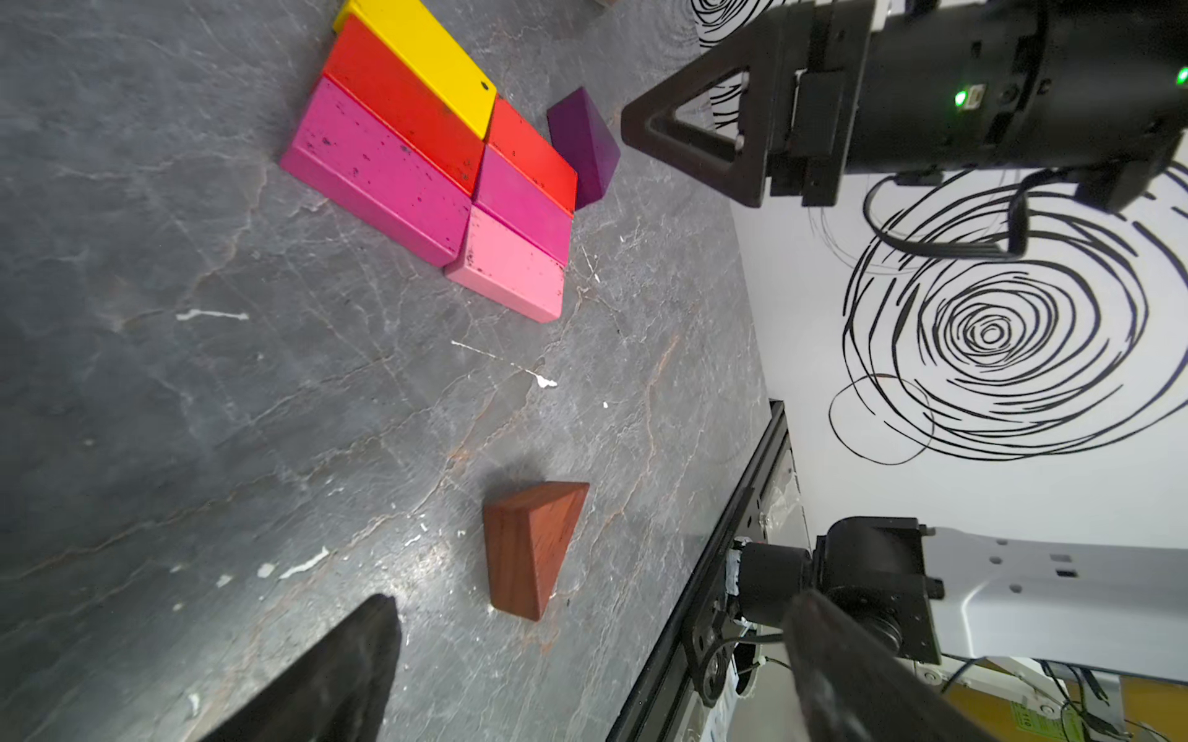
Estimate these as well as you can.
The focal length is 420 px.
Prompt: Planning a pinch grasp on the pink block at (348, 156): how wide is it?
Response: Around 3.2 centimetres.

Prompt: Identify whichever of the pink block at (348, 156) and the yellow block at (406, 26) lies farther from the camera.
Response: The yellow block.

